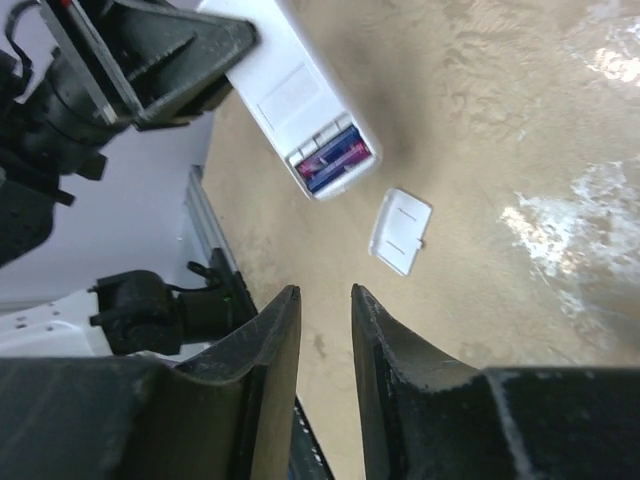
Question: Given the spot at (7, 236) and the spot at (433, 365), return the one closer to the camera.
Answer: the spot at (433, 365)

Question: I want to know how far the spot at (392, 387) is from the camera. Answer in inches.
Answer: approx. 2.3 inches

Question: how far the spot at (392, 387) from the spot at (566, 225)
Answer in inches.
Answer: approx. 6.0 inches

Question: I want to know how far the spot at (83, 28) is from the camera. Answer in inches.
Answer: approx. 8.7 inches

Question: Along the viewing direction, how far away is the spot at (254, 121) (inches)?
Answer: approx. 18.1 inches

